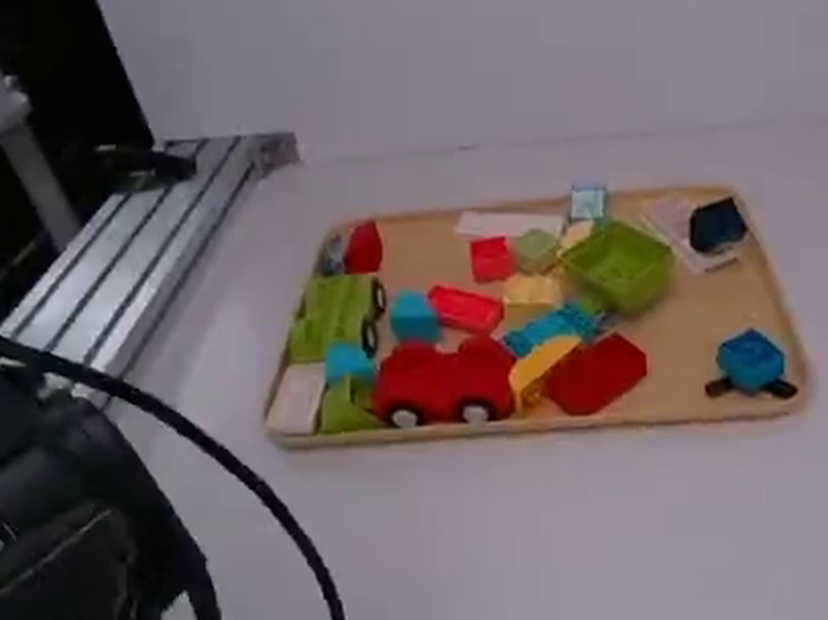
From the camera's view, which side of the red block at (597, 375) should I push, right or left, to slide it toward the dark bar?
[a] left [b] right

a

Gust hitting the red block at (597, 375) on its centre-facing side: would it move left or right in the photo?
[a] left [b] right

b

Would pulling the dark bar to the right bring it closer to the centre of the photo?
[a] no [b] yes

a

